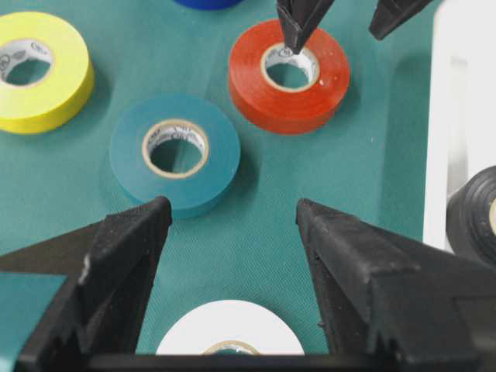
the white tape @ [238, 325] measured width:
23 mm
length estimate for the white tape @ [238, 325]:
56 mm
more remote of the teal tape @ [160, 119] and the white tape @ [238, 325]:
the teal tape
